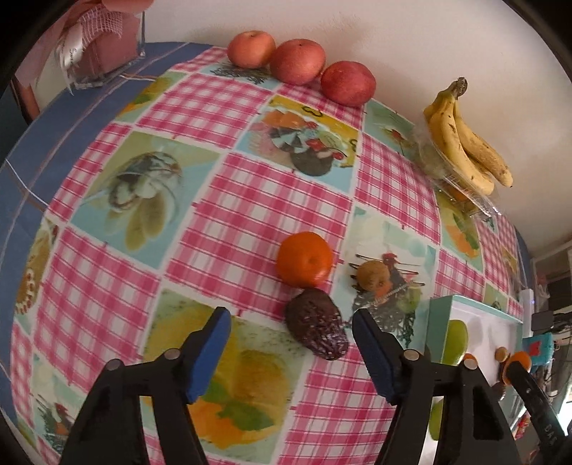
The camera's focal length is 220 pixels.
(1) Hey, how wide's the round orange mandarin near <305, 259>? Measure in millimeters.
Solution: I'd say 39 millimeters.
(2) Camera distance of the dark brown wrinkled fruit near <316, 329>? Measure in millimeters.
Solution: 129 millimeters.
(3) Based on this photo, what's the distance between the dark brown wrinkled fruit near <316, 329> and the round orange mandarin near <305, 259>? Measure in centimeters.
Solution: 4 centimeters
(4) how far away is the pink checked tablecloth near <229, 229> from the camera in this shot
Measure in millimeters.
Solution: It's 162 millimeters away.
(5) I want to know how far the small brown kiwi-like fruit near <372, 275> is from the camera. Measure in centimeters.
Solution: 16 centimeters or so.
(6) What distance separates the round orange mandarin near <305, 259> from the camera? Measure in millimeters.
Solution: It's about 139 millimeters away.
